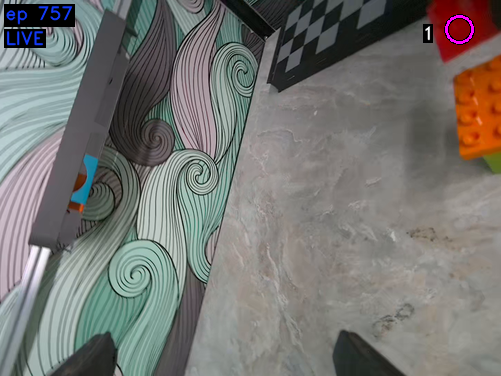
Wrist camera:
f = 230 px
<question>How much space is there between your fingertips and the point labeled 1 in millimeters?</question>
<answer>approx. 204 millimetres</answer>
